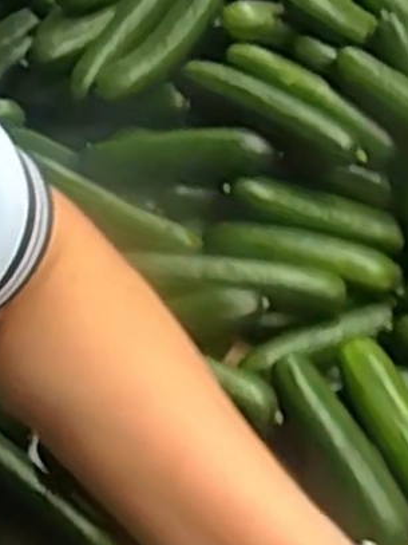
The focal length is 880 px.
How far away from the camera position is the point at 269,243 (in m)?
0.572

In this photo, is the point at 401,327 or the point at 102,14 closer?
the point at 401,327

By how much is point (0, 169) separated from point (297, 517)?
17.8cm

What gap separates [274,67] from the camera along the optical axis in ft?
1.920

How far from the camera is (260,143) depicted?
1.873ft

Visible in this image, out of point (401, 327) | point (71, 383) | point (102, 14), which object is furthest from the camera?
point (102, 14)

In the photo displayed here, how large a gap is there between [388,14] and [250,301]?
21.0 centimetres

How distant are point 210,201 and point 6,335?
24.9 cm

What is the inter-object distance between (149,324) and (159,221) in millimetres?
206

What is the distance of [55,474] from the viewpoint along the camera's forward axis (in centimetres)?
49.4

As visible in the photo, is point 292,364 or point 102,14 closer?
point 292,364

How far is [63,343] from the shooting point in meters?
0.370

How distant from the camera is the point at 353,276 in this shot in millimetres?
570

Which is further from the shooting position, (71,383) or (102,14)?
(102,14)

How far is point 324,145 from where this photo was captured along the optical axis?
21.84 inches

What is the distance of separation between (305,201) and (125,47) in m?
0.161

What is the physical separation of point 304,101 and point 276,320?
144mm

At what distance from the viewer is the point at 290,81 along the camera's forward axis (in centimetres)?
58.0

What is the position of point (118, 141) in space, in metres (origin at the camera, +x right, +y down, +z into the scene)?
(-0.058, -0.088, 0.589)

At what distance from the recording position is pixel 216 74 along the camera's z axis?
58.2 centimetres

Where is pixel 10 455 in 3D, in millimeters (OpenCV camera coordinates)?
(-108, 102, 495)

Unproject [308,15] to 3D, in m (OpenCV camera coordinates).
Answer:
(0.070, -0.172, 0.585)

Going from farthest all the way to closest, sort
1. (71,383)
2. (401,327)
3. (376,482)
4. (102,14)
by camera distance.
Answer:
(102,14)
(401,327)
(376,482)
(71,383)
